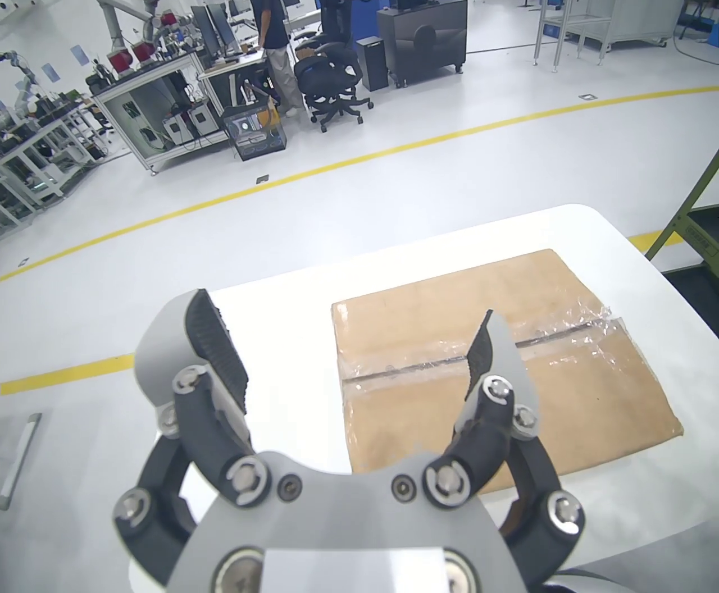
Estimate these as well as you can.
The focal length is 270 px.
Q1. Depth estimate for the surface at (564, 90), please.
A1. Approx. 2.2 meters.

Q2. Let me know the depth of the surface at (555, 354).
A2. Approx. 0.3 meters.

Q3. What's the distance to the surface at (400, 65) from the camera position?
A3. Approx. 2.8 meters.

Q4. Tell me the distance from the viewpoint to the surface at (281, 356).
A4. Approx. 0.5 meters.

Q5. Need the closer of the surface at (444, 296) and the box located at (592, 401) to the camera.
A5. The box located at (592, 401).

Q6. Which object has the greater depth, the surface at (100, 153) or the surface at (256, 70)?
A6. The surface at (100, 153).

